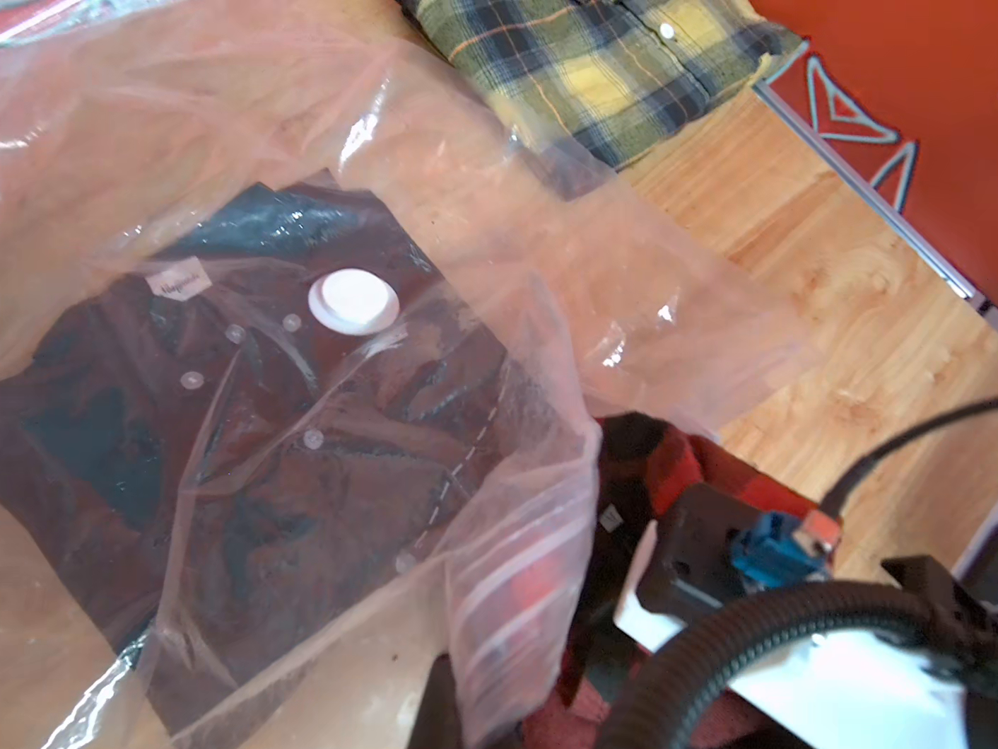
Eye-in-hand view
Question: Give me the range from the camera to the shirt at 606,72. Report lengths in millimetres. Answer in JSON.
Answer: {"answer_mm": 384}

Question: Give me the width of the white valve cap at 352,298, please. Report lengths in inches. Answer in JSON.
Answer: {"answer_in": 2.4}

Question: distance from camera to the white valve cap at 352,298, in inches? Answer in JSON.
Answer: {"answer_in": 12.8}

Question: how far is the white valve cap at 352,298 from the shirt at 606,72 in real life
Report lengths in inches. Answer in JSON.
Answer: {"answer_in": 10.7}

